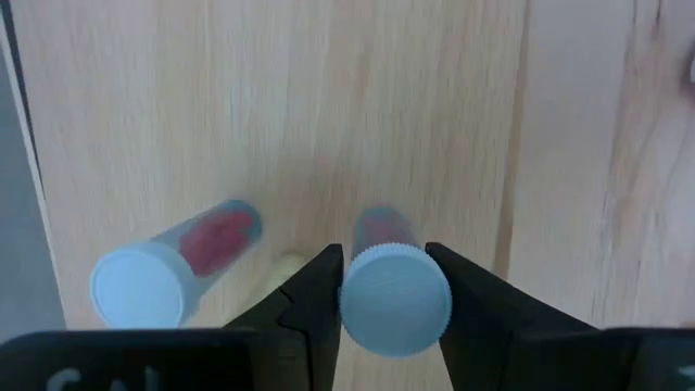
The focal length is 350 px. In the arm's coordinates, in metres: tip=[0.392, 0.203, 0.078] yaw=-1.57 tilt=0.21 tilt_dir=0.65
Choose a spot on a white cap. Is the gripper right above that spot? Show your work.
White cap: at (358, 310)
Going straight down, the gripper lands at: (383, 260)
Gap right in the picture ≈ -0.004 m
Gap up in the picture ≈ 0.001 m
Picture right, in the arm's axes = (cos(yaw), sin(yaw)) = (cos(-1.57), sin(-1.57)) = (0.001, -1.000)
Picture up, in the arm's axes = (-sin(yaw), cos(yaw)) = (1.000, 0.001)
Move = gap right × picture right + gap up × picture up = -0.004 × (0.001, -1.000) + 0.001 × (1.000, 0.001) = (0.001, 0.004) m
Goal = tip + move = (0.392, 0.203) + (0.001, 0.004) = (0.393, 0.207) m
Length of the move = √(0.001² + 0.004²) = 0.004 m
Lined up (within 0.02 m)? 0.004 < 0.02, so yes
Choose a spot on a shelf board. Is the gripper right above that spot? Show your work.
Shelf board: at (434, 109)
Going straight down, the gripper lands at: (383, 260)
Gap right in the picture ≈ 0.017 m
Gap up in the picture ≈ 0.048 m
Picture right, in the arm's axes = (cos(yaw), sin(yaw)) = (cos(-1.57), sin(-1.57)) = (0.001, -1.000)
Picture up, in the arm's axes = (-sin(yaw), cos(yaw)) = (1.000, 0.001)
Move = gap right × picture right + gap up × picture up = 0.017 × (0.001, -1.000) + 0.048 × (1.000, 0.001) = (0.048, -0.017) m
Goal = tip + move = (0.392, 0.203) + (0.048, -0.017) = (0.440, 0.186) m
Length of the move = √(0.048² + (-0.017)²) = 0.051 m
Lined up (within 0.02 m)? 0.051 ≥ 0.02, so no
